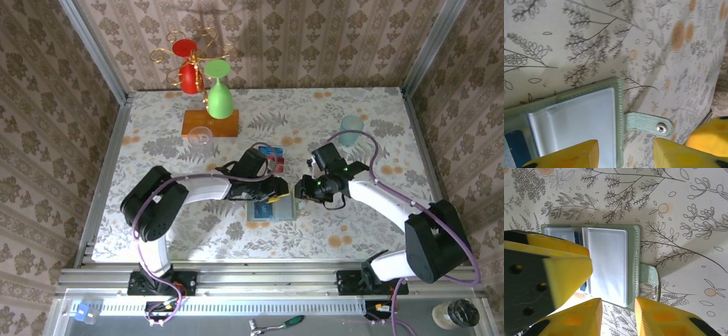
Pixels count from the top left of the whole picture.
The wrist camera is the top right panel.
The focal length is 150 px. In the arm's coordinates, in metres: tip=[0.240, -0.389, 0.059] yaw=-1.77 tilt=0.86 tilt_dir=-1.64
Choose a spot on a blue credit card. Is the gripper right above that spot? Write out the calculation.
Blue credit card: at (514, 147)
Where the gripper would land: (592, 126)
Gap right in the image: about -0.048 m
Gap up in the image: about 0.012 m, after correcting for the viewing angle (in raw pixels, the point is below the landing spot)
Image right, in the arm's axes = (cos(yaw), sin(yaw)) = (cos(-1.77), sin(-1.77)) = (-0.198, -0.980)
Image up, in the arm's axes = (-sin(yaw), cos(yaw)) = (0.980, -0.198)
Move = gap right * image right + gap up * image up = -0.048 * (-0.198, -0.980) + 0.012 * (0.980, -0.198) = (0.021, 0.045) m
Goal = tip + move = (0.240, -0.389) + (0.021, 0.045) = (0.261, -0.344) m
Distance to move = sqrt(0.021^2 + 0.045^2) = 0.050 m
Lined up (within 0.02 m)? 0.050 >= 0.02, so no
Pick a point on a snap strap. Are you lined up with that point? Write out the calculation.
Snap strap: at (648, 123)
Where the gripper would land: (592, 126)
Gap right in the image: about 0.057 m
Gap up in the image: about -0.019 m, after correcting for the viewing angle (in raw pixels, the point is above the landing spot)
Image right, in the arm's axes = (cos(yaw), sin(yaw)) = (cos(-1.77), sin(-1.77)) = (-0.198, -0.980)
Image up, in the arm's axes = (-sin(yaw), cos(yaw)) = (0.980, -0.198)
Move = gap right * image right + gap up * image up = 0.057 * (-0.198, -0.980) + (-0.019) * (0.980, -0.198) = (-0.030, -0.052) m
Goal = tip + move = (0.240, -0.389) + (-0.030, -0.052) = (0.210, -0.441) m
Distance to move = sqrt((-0.030)^2 + (-0.052)^2) = 0.060 m
Lined up (within 0.02 m)? 0.060 >= 0.02, so no
